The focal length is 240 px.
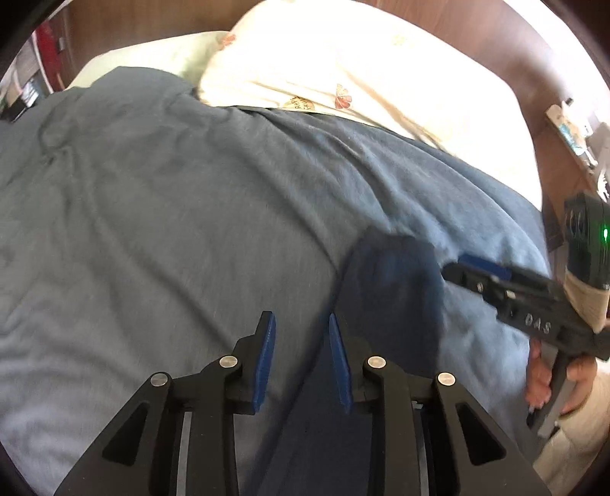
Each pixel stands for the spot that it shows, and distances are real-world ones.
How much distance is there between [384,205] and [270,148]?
15.3 cm

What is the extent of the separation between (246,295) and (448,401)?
18.3 centimetres

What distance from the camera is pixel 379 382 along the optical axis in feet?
0.218

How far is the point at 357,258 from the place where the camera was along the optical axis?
0.223m

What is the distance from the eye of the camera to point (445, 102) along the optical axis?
0.828 ft

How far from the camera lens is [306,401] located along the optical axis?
6.77 inches

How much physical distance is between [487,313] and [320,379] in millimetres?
242

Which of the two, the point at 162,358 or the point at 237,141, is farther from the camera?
the point at 237,141

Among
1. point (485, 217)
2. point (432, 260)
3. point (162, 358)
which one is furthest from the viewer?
point (485, 217)

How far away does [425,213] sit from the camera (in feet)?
0.861

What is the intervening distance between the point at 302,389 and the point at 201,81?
1.406ft

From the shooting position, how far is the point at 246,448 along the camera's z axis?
15.1cm

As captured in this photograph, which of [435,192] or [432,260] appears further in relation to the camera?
[435,192]

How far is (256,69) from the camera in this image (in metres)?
0.258

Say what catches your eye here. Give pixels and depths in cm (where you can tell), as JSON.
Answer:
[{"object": "dark navy pants", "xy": [388, 289]}, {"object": "blue-grey blanket", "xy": [171, 213], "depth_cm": 21.7}, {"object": "brown wooden headboard", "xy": [476, 34]}, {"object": "cream patterned pillow", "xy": [343, 72], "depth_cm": 25.6}, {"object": "ledge", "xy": [555, 117]}]

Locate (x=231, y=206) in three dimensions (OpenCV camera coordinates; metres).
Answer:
(-0.075, -0.057, 0.235)

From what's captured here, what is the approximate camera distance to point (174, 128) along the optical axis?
249 mm

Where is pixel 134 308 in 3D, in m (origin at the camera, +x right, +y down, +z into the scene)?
(-0.161, 0.046, 0.179)
